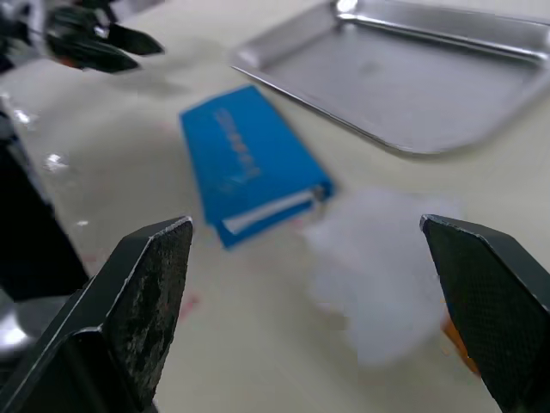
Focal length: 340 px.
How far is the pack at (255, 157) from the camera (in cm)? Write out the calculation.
Actual size ≈ 8.3 cm
Edge pixels: (196, 184), (298, 138)
Apparent size = √((298 − 196)² + (184 − 138)²) = 112 px
Depth = focal length × actual size / apparent size = 340 × 8.3 / 112 = 25.2 cm
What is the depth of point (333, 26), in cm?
42.8
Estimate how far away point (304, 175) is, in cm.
22.5
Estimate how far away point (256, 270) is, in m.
0.204
